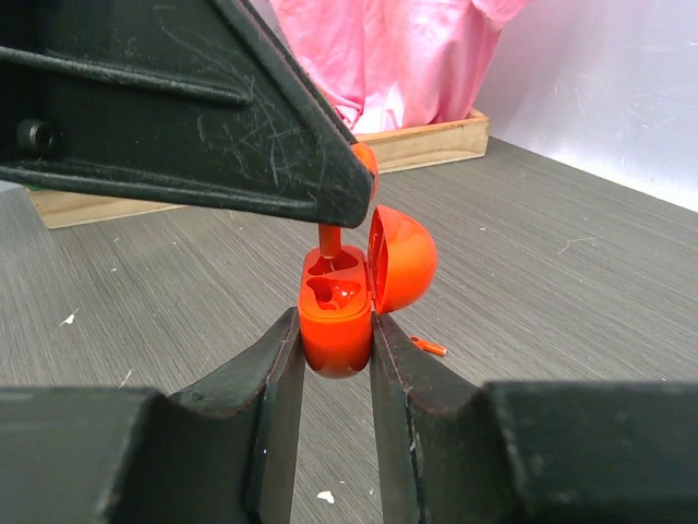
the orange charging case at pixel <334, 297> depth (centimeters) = 11.8
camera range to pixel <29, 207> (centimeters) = 53.2
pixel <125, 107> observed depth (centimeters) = 9.1
